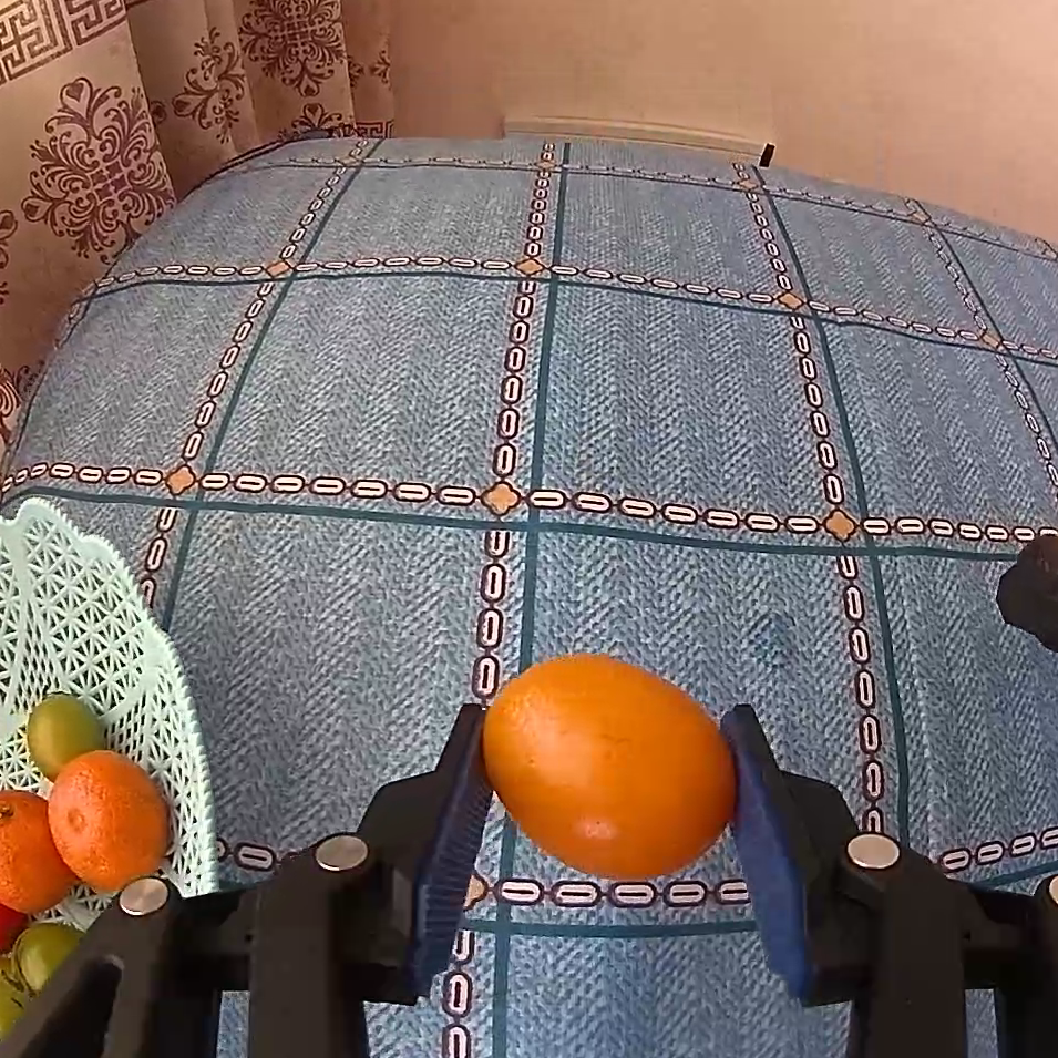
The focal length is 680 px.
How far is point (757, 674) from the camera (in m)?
0.219
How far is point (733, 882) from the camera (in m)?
0.184
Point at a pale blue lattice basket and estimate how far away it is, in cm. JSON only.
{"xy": [21, 620], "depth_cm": 17.1}
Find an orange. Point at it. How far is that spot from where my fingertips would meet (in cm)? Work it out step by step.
Where the fingertips would meet: pixel (600, 732), depth ≈ 13.1 cm
Orange: pixel (606, 760), depth ≈ 9.9 cm
Ahead = object depth - fingertip depth = 9.9 - 13.1 = -3.2 cm
Right of the fingertips ≈ 0.1 cm
Down from the fingertips ≈ -0.4 cm
Straight-line distance = sqrt(ahead^2 + right^2 + down^2) = sqrt((-3.2)^2 + 0.1^2 + (-0.4)^2) = 3.2 cm
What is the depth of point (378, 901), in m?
0.074
